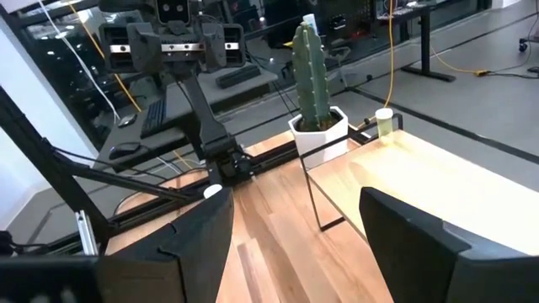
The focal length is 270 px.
whats the distance to the white cap at (384, 113) from the gripper fingers
(in m) A rough figure will do. Leave out the unit.
0.39
